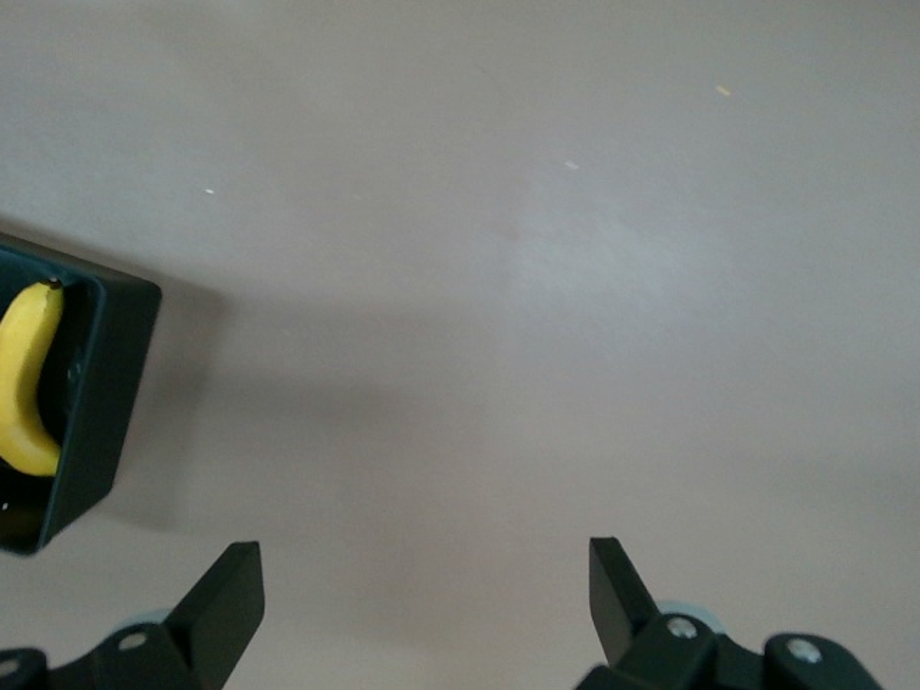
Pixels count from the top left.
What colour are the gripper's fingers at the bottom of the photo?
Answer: The gripper's fingers are black.
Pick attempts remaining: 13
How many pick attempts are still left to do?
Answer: There are 13 pick attempts remaining.
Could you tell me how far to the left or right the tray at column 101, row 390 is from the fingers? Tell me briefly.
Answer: That's 285 mm to the left.
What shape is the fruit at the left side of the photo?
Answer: long and curved
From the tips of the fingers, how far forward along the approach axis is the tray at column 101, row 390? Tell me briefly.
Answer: That'd be 295 mm.
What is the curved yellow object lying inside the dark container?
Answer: Banana
